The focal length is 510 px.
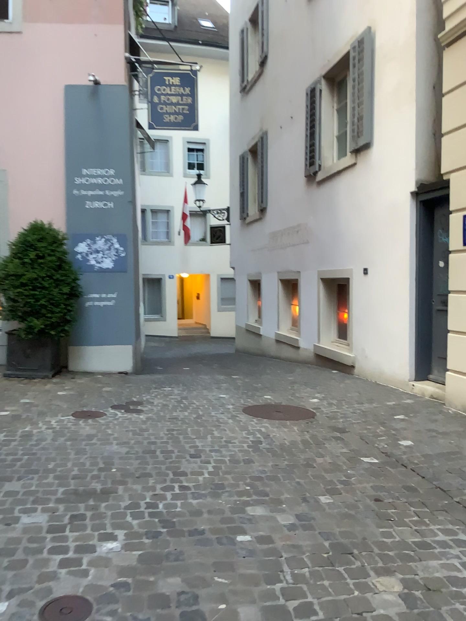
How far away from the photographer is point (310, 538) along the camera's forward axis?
2436mm

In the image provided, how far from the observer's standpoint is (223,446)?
375 cm

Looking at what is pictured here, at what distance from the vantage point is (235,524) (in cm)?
255

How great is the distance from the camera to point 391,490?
3.04 meters

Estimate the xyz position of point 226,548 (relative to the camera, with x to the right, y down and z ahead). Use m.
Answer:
(-0.03, 1.10, 2.31)

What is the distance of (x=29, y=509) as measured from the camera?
2602 millimetres

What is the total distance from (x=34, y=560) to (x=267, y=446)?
196cm

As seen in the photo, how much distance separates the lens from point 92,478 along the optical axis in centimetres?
302

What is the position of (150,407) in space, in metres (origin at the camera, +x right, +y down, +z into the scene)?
(-0.78, 0.99, 4.91)

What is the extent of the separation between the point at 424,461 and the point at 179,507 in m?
1.80

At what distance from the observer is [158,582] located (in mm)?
2033

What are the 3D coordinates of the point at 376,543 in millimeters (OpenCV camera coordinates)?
(679, 1129, 2420)

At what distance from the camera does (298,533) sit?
8.13 ft

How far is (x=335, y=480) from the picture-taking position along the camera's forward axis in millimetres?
3150
